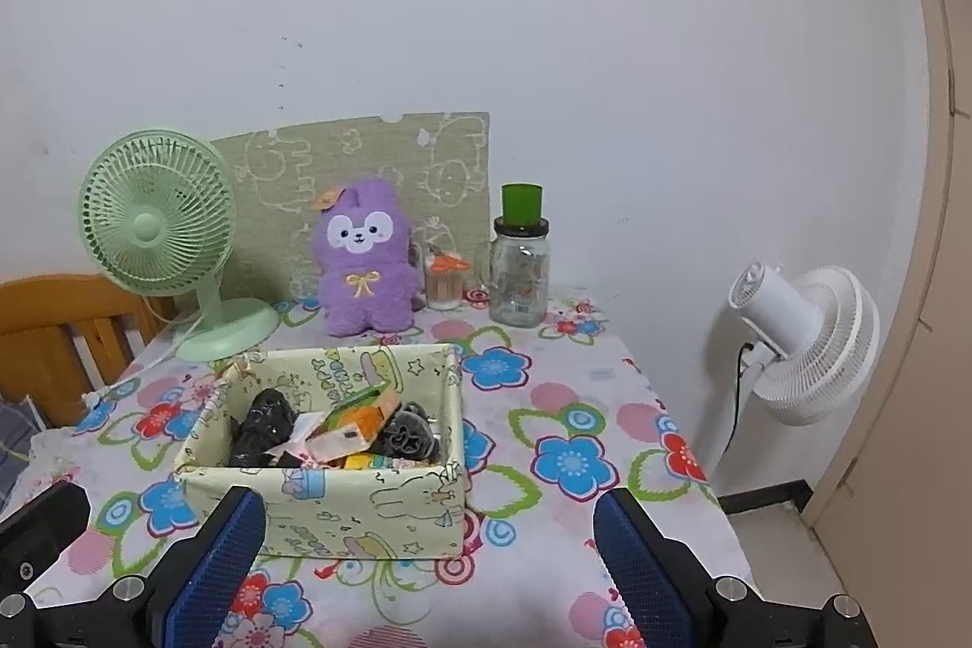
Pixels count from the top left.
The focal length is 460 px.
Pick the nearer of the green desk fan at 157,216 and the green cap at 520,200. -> the green desk fan
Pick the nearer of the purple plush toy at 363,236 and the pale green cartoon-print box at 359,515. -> the pale green cartoon-print box
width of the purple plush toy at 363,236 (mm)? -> 122 mm
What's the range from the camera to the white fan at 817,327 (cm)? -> 53.2 cm
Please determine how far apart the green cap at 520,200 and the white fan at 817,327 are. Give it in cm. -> 52.7 cm
